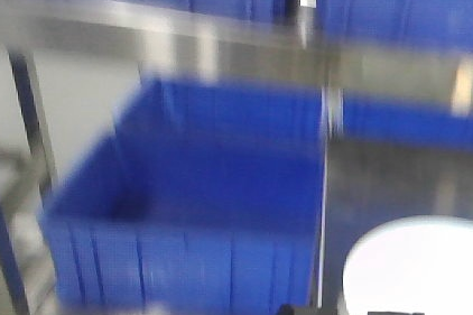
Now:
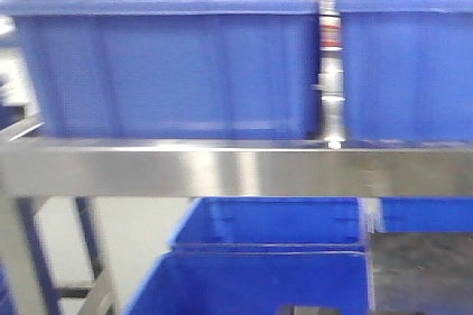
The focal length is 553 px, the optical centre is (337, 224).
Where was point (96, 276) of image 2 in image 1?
[33, 142]
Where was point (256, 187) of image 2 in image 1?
[212, 65]
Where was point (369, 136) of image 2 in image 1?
[341, 23]
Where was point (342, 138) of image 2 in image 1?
[312, 24]
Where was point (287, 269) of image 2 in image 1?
[239, 160]
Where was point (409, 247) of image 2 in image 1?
[369, 151]
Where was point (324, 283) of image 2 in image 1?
[276, 178]
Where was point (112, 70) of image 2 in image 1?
out of view
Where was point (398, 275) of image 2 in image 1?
[354, 178]
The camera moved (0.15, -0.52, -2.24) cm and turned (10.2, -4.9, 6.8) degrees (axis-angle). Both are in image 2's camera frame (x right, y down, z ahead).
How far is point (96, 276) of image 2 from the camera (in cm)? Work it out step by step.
In image 1: (33, 142)
Lens distortion: small
Corrected for the turn = (33, 142) rotated by (-10.2, 4.9, -6.8) degrees = (92, 274)
Disparity in x = 92 - 96 = -4 px, too small to triangulate
Estimated depth ~ 145.6 cm
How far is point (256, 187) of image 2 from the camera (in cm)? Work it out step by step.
In image 1: (212, 65)
Lens distortion: small
Corrected for the turn = (212, 65) rotated by (-10.2, 4.9, -6.8) degrees = (253, 181)
Disparity in y = 181 - 187 = -6 px, too small to triangulate
Estimated depth ~ 64.4 cm
